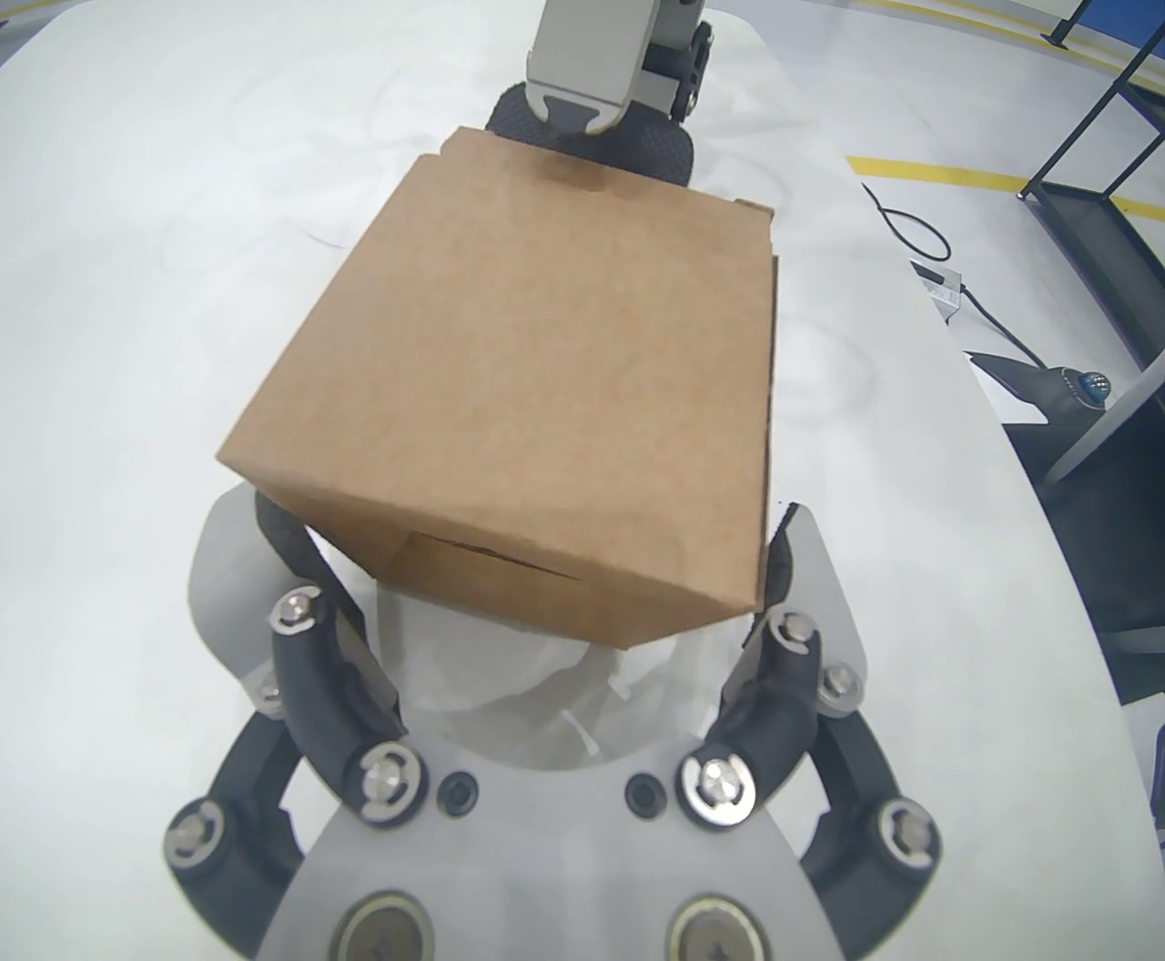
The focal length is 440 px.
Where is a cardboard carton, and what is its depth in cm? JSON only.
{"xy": [520, 405], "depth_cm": 8.0}
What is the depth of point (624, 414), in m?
0.08
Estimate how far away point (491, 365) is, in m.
0.08
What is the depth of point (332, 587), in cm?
8.8
